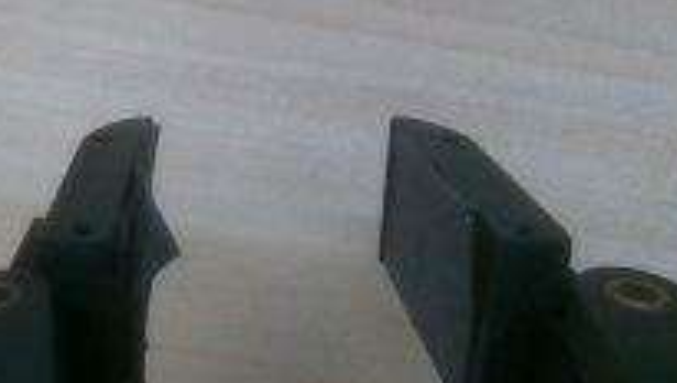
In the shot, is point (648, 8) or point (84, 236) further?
point (648, 8)

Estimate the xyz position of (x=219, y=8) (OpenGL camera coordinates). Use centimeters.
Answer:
(-2.5, 3.9, -14.8)

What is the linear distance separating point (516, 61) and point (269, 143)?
0.051m

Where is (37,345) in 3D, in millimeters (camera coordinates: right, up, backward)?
(-25, -13, -59)

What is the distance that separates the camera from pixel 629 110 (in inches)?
5.81

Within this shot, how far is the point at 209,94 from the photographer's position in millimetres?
145

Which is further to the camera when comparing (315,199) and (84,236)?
(315,199)

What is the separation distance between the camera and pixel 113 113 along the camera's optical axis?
144 mm

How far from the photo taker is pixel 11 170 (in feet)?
0.462

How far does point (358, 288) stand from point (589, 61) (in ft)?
0.208

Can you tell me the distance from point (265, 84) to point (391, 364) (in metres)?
0.059

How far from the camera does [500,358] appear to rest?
0.081 metres

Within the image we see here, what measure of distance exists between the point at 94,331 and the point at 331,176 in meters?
0.077

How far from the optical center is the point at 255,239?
0.141m

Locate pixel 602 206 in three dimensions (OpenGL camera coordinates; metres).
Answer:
(0.048, -0.002, -0.144)

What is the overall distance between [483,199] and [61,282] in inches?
1.81

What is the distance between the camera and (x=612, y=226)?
14.4 cm

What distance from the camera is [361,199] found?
0.469 feet

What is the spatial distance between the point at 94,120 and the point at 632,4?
0.110 m

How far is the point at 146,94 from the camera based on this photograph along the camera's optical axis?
0.145 meters
